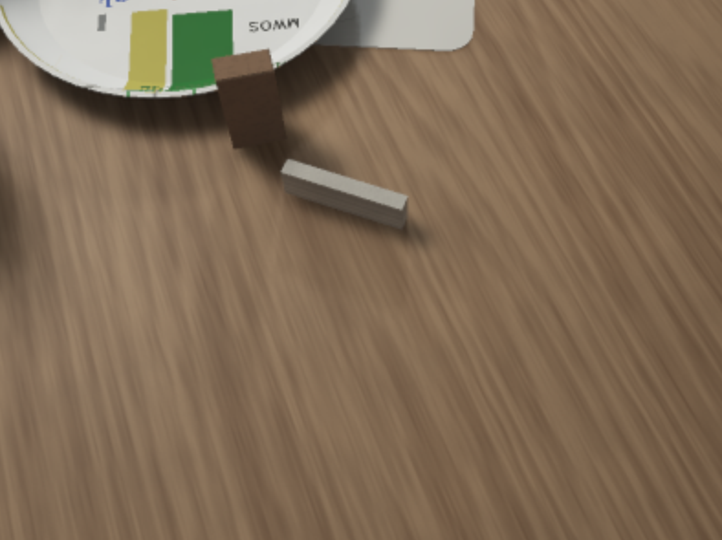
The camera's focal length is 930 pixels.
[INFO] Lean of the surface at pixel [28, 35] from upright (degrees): 51
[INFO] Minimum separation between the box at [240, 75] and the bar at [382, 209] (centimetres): 2.4
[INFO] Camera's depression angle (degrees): 61
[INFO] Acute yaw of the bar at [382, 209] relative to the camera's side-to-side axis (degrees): 22
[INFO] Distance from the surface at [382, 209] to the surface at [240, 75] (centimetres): 8.8
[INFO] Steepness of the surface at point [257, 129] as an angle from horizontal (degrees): 90
